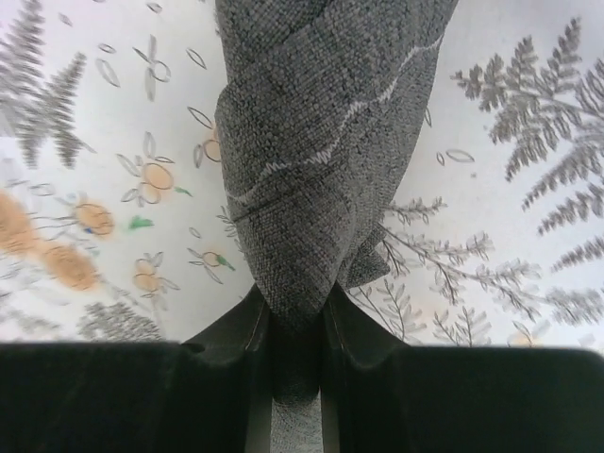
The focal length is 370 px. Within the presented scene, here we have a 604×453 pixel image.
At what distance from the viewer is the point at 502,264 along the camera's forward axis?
5.63 inches

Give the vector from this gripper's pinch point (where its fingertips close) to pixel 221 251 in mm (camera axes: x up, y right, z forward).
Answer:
(10, -35, 16)

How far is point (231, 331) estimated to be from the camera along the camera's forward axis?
0.085 m

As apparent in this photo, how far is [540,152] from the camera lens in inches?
4.71

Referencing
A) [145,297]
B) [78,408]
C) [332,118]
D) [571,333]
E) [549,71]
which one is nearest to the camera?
[78,408]

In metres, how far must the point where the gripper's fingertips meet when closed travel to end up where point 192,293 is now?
0.064

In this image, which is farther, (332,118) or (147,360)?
(332,118)

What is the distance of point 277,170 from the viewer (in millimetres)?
83

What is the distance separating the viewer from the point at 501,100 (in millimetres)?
114

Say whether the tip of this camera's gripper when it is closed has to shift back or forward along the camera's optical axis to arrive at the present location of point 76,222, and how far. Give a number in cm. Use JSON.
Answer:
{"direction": "forward", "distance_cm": 2.4}

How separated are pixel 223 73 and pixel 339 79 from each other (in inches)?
2.56

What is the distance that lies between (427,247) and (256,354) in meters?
0.098

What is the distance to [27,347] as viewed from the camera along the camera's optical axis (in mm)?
34

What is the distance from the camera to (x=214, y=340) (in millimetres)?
79

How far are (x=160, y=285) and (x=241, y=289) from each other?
0.140 ft

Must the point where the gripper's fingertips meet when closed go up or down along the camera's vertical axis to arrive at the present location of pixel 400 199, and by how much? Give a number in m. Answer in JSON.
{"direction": "up", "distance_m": 0.031}

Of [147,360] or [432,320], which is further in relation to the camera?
[432,320]

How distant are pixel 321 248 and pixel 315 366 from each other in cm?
4.1

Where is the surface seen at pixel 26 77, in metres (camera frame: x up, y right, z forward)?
(0.059, -0.106, 0.140)

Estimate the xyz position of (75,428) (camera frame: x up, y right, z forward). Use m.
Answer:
(-0.016, -0.018, 0.030)

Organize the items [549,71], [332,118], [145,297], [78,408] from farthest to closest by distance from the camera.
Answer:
[145,297] > [549,71] > [332,118] > [78,408]

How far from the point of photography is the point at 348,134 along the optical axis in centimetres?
8.1

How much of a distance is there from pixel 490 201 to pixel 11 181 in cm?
20.4

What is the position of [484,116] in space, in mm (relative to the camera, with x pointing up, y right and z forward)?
(36, 58, 118)

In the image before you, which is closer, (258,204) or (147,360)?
(147,360)

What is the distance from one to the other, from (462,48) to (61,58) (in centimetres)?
13.8

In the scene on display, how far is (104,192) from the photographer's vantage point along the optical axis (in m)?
0.161
